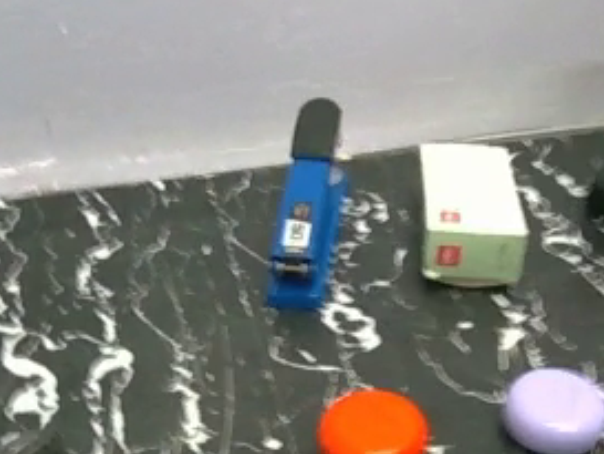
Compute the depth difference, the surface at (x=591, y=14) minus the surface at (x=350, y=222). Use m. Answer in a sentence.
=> The extra depth of the surface at (x=591, y=14) over the surface at (x=350, y=222) is 0.111 meters.
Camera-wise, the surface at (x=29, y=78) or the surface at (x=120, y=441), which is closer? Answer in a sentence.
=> Of the surface at (x=29, y=78) and the surface at (x=120, y=441), the one in front from the camera's view is the surface at (x=120, y=441).
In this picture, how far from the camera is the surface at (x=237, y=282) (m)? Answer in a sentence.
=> The distance between the lens and the surface at (x=237, y=282) is 0.505 meters.
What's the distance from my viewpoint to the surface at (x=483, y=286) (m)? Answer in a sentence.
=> The estimated depth of the surface at (x=483, y=286) from the camera is 0.503 meters.
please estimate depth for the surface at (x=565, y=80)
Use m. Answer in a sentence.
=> Looking through the camera, the surface at (x=565, y=80) is about 0.694 meters away.
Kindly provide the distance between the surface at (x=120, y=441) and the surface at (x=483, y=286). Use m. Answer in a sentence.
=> The distance separating the surface at (x=120, y=441) and the surface at (x=483, y=286) is roughly 0.226 meters.
